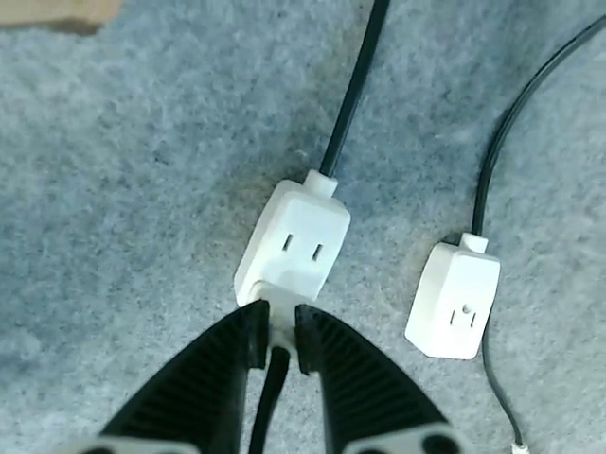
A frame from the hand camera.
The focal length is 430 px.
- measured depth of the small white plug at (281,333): 12.5 cm
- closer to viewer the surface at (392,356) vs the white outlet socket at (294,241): the white outlet socket at (294,241)
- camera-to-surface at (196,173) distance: 14.7 cm
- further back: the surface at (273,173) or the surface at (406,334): the surface at (406,334)
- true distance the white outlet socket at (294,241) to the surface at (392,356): 9.8 cm
